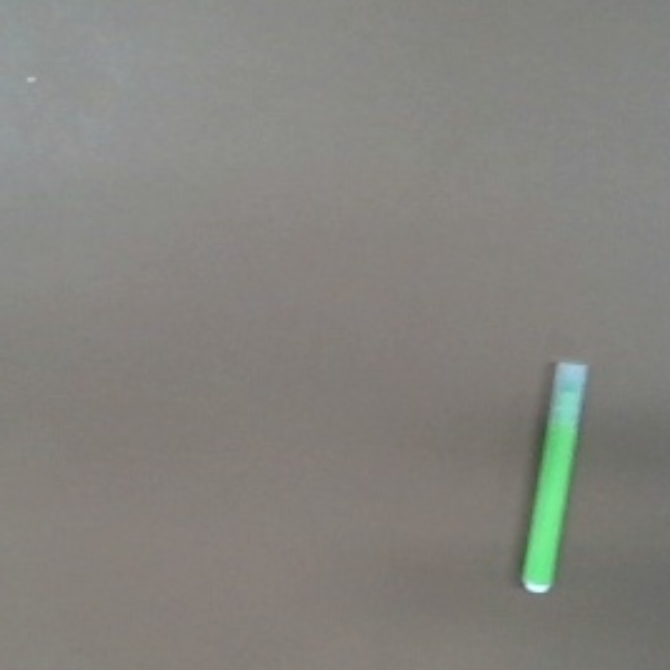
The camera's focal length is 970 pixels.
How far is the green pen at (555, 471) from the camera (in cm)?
55.0
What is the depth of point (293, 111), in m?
0.512
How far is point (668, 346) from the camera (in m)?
0.524
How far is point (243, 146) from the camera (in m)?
0.518
